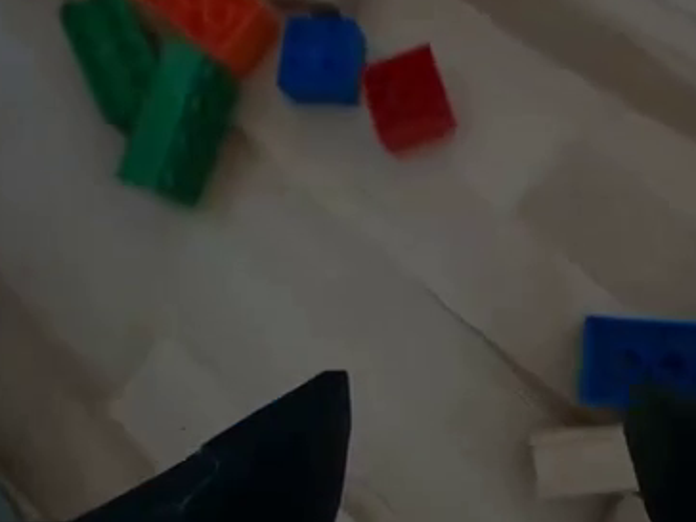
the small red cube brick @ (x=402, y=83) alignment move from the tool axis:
Left 25 mm; up 46 mm.
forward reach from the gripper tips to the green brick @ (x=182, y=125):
170 mm.
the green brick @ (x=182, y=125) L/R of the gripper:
Left.
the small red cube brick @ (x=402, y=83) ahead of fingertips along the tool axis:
175 mm.
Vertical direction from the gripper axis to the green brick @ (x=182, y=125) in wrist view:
Up.
